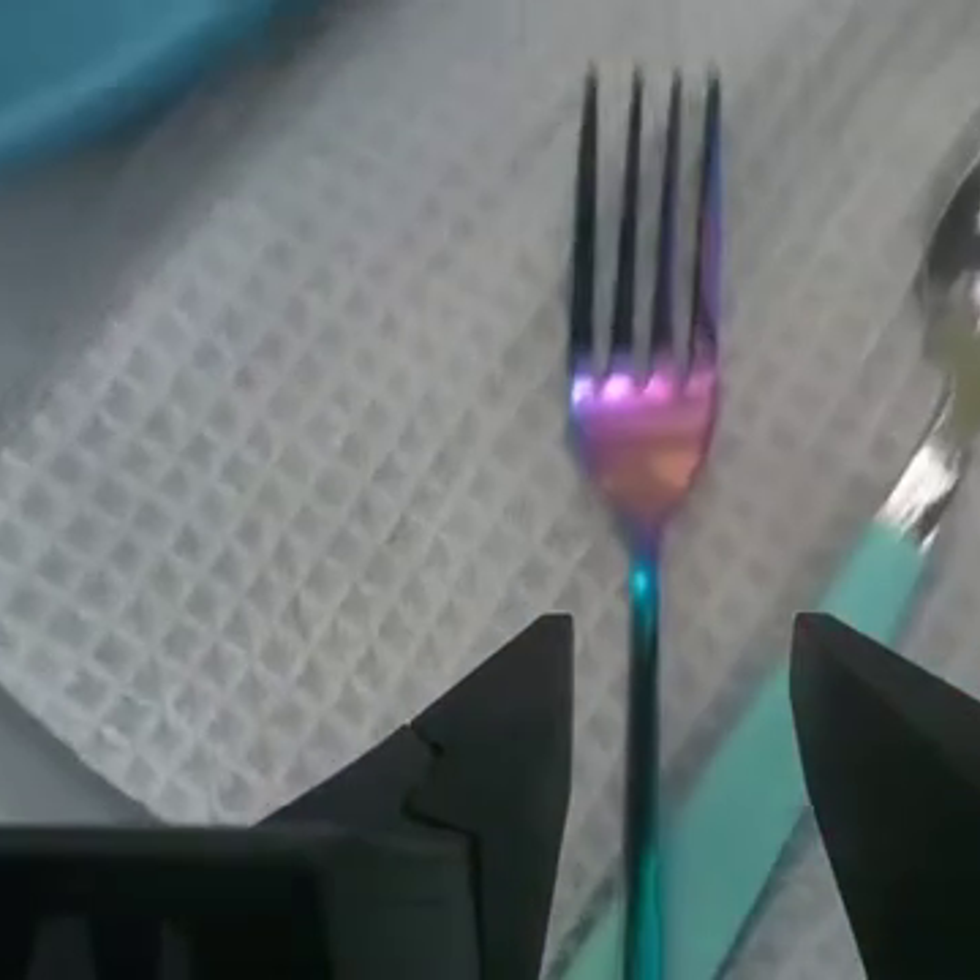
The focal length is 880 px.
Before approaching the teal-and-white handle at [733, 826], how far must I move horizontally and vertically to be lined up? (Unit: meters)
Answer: 0.010 m right and 0.039 m down should do it.
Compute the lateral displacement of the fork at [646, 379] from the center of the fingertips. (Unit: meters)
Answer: Around 0.003 m left.
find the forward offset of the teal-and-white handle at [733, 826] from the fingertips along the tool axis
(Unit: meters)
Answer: Roughly 0.013 m ahead of the tips.
